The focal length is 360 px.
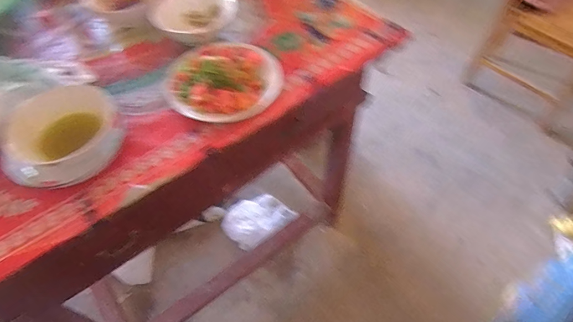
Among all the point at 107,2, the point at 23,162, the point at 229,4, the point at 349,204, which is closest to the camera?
the point at 23,162

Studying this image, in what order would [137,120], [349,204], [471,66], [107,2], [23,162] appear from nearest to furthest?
1. [23,162]
2. [137,120]
3. [107,2]
4. [349,204]
5. [471,66]

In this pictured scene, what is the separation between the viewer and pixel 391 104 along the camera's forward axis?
1715 mm

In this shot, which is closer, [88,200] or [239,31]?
[88,200]

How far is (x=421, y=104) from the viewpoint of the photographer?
5.724 ft

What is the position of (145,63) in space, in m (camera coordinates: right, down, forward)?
(-0.282, -0.194, 0.705)

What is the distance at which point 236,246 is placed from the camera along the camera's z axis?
1.397 m

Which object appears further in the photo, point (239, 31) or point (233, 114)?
point (239, 31)

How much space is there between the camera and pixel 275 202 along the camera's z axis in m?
1.486

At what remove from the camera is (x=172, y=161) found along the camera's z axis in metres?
0.597

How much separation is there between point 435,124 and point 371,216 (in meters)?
0.551

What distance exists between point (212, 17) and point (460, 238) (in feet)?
4.150

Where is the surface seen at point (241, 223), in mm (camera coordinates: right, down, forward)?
(-176, 240, 1396)

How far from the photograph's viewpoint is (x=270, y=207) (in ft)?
4.823

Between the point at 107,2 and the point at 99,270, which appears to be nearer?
the point at 99,270

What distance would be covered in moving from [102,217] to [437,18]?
77.53 inches

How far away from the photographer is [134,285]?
52.49 inches

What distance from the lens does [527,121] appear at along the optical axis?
1678 millimetres

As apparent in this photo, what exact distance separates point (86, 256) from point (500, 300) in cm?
138.4

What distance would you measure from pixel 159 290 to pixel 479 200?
1.323m

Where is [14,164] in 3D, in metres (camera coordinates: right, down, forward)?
(-0.404, 0.005, 0.519)

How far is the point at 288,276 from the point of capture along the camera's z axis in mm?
1312

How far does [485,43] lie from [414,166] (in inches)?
25.62
